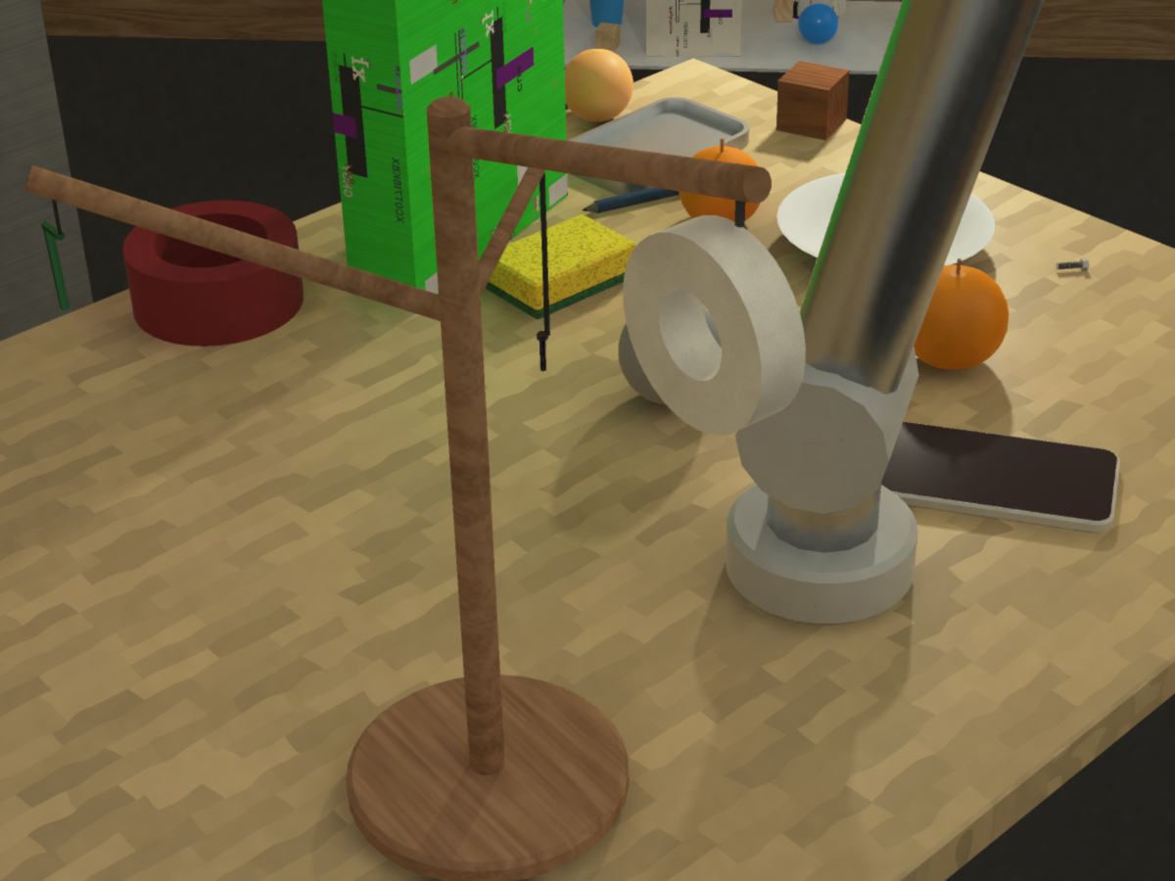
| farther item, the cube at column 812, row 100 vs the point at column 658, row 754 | cube at column 812, row 100 |
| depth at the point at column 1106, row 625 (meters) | 1.07 |
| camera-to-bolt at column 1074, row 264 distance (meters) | 1.39 |
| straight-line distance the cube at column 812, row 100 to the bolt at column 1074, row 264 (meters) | 0.27 |
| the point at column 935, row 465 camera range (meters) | 1.18 |
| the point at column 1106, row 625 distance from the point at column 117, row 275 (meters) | 2.46 |
